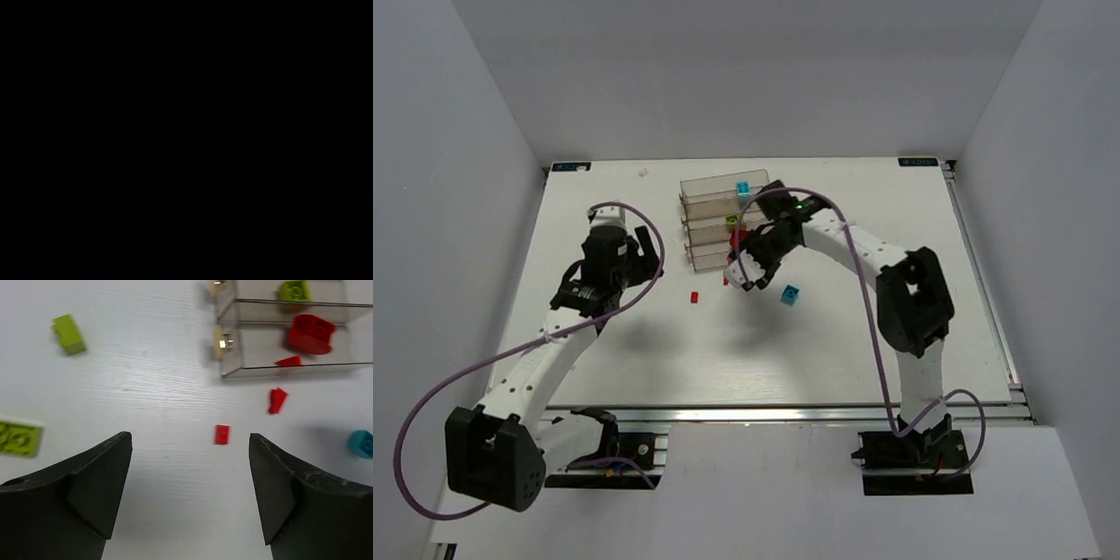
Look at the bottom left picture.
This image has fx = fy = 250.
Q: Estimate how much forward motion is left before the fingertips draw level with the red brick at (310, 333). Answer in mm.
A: 203 millimeters
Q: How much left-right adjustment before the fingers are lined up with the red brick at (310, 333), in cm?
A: right: 15.2 centimeters
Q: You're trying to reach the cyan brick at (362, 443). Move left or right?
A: right
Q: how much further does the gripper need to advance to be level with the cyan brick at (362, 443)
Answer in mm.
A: 110 millimeters
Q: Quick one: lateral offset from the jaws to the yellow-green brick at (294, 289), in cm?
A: right: 14.1 centimeters
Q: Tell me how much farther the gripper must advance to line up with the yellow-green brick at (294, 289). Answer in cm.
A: 27.3 centimeters
